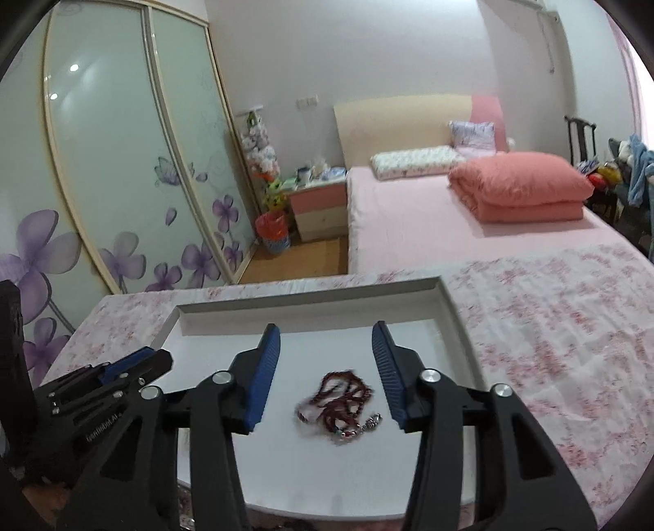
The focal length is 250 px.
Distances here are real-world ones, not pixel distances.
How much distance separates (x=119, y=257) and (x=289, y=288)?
1.029 m

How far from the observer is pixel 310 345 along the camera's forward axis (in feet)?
0.798

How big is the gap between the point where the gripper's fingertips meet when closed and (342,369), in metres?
0.102

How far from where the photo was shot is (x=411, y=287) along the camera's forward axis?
0.248 metres

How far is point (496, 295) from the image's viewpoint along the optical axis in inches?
9.31

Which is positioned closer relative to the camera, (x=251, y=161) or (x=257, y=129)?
(x=257, y=129)

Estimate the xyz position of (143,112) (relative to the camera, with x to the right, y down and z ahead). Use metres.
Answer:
(-1.007, -0.839, 0.918)

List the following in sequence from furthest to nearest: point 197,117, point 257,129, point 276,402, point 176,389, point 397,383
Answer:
point 257,129
point 197,117
point 176,389
point 276,402
point 397,383

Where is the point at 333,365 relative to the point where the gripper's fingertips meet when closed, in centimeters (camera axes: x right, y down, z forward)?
(0.5, 5.5, 8.9)

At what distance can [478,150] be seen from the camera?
156.3cm

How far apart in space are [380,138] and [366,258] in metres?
1.367

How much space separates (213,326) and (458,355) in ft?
0.898

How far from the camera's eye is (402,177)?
156.2 cm

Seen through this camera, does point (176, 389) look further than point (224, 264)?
No

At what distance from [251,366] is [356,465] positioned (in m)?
0.127

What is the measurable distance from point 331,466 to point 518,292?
0.854 feet

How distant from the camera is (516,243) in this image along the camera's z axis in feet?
2.548

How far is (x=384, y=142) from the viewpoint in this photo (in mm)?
1834

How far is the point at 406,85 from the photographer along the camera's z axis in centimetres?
160.2

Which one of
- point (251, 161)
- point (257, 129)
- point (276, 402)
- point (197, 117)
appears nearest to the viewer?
point (276, 402)

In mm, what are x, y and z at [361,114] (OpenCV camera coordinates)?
(275, -1200, 1741)

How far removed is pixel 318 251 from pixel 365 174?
2.252 feet

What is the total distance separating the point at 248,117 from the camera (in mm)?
1729

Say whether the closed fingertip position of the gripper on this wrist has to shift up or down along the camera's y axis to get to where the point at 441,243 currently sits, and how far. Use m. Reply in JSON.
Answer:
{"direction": "up", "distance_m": 0.119}

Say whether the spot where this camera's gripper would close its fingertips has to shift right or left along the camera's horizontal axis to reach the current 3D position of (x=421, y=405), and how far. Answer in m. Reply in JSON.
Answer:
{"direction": "right", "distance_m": 0.025}

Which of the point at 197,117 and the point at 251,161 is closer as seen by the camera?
the point at 197,117

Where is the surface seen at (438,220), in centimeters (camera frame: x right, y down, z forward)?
(50.1, -20.0, 103.7)
